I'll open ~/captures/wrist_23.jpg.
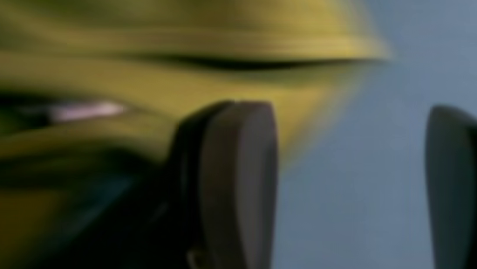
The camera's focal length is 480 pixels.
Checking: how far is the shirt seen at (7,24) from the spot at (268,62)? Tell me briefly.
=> Somewhere around 3.5 inches.
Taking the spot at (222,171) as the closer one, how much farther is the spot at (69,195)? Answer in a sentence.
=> The spot at (69,195) is farther by 3.9 inches.
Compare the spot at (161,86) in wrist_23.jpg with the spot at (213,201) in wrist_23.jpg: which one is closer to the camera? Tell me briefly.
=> The spot at (213,201) in wrist_23.jpg, I think.
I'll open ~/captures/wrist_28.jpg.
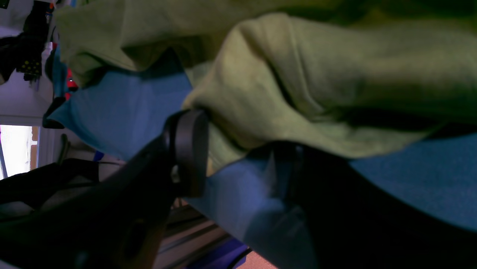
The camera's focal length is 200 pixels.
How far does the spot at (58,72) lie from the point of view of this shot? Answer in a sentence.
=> The camera is 17.7 inches from the spot at (58,72).
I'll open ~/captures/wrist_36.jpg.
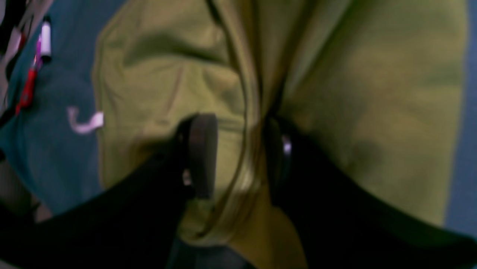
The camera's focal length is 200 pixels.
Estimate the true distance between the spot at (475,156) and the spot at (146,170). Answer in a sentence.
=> It comes to 4.8 inches.
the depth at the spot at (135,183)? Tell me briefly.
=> About 2.5 inches.
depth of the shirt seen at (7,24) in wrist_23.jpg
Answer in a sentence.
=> It's about 7.3 inches away.
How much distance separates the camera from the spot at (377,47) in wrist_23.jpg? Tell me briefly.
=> Estimated at 7.8 inches.
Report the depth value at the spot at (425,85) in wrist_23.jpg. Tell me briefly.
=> 7.8 inches or so.
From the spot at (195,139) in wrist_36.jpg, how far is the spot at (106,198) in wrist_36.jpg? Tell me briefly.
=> Just about 1.5 inches.
